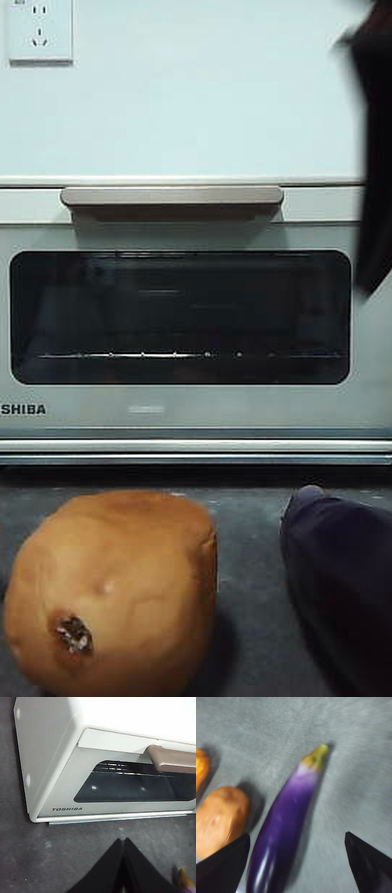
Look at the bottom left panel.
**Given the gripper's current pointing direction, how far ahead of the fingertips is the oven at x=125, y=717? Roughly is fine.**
Measured along the approach axis, the fingertips are short of the oven at x=125, y=717 by 14 cm.

